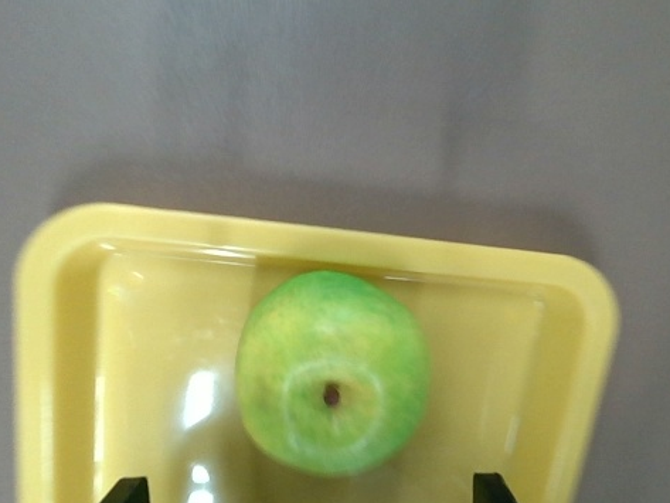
Estimate depth: the spot at [299, 12]. Give it in cm. The range from the camera to the spot at [299, 12] is 24.0 centimeters.
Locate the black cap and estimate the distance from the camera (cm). I can't spot any black cap.
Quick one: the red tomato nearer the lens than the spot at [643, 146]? I can't tell, because I don't see any red tomato.
How far away from the viewer does the apple sit in cm? In camera coordinates, the apple has a depth of 20.3 centimeters.
